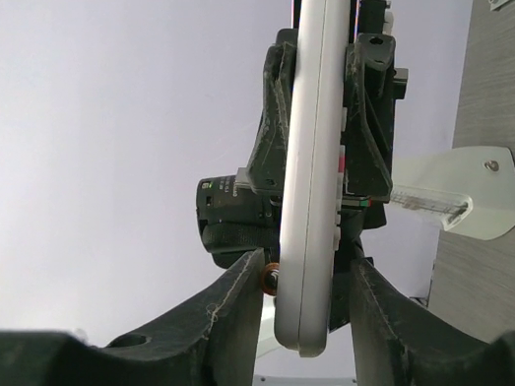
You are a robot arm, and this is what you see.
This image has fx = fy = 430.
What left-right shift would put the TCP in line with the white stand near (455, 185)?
From here, 0.18 meters to the right.
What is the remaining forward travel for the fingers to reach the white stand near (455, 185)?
I'd say 0.28 meters.
